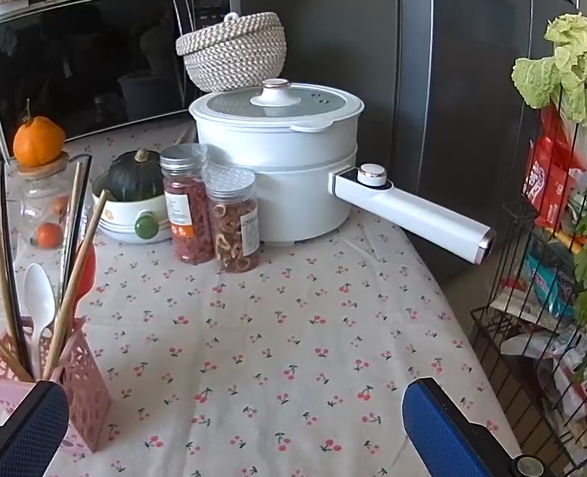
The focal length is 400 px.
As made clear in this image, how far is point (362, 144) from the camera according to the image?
0.766 metres

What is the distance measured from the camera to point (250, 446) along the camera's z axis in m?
0.300

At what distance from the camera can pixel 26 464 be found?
68mm

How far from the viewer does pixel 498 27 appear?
646mm

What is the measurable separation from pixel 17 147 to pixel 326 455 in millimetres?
552

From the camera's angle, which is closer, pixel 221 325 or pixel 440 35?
pixel 221 325

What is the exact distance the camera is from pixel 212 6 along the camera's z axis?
633 millimetres

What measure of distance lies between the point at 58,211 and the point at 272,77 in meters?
0.391

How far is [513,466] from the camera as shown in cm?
6.8

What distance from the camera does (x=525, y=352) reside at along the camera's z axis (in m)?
0.470

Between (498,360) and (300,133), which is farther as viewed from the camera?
(498,360)

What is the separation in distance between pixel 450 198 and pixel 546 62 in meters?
0.472

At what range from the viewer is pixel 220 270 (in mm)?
503

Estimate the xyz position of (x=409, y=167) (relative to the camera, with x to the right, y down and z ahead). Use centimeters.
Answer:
(20.8, -12.7, 68.9)

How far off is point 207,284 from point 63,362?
0.243 m

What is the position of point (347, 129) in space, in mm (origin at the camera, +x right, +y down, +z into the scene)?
(70, -136, 491)

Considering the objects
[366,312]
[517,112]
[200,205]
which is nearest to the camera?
[366,312]

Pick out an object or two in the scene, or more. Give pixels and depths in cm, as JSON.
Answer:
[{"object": "squash", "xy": [134, 176], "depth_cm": 52.3}, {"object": "orange", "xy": [39, 142], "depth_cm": 46.7}, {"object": "long handle", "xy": [425, 217], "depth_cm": 42.5}, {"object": "holder", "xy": [79, 397], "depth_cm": 26.9}]
